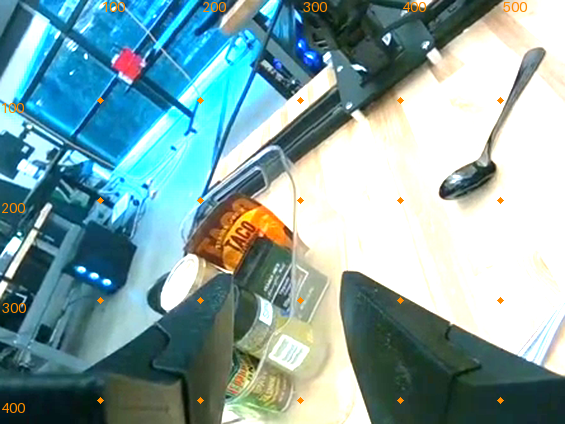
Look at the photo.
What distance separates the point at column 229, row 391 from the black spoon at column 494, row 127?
32 centimeters

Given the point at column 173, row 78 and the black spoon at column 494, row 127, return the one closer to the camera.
the black spoon at column 494, row 127

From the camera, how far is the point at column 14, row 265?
315 centimeters

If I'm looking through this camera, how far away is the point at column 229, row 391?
33 centimeters

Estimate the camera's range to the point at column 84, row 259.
344 centimeters

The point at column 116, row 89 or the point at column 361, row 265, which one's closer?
the point at column 361, row 265

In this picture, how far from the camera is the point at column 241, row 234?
42 centimeters

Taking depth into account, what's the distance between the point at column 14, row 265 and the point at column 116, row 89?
235 centimeters

